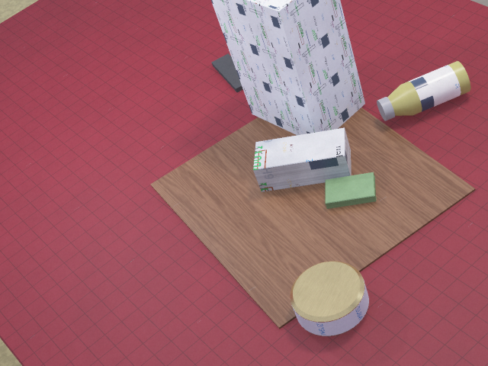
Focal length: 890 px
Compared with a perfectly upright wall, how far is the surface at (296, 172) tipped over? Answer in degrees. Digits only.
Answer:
0
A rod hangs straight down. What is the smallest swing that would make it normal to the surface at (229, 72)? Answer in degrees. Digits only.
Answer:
0
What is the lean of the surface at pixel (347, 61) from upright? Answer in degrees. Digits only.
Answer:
0
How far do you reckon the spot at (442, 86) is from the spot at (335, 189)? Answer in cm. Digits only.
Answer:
20.7
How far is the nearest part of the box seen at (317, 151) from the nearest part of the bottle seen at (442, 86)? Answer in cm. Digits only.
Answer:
6.1
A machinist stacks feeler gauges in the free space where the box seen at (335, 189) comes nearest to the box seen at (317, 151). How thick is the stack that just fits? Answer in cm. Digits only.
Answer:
0.5
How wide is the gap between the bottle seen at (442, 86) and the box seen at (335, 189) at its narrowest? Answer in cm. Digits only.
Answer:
9.3
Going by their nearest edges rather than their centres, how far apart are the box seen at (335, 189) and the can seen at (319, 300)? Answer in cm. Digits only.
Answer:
11.4
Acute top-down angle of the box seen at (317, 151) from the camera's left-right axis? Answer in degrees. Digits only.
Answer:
4
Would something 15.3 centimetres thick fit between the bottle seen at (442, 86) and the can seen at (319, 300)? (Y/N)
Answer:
Y
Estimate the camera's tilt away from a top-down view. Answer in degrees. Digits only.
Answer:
49
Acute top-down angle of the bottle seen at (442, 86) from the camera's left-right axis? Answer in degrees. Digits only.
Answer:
17
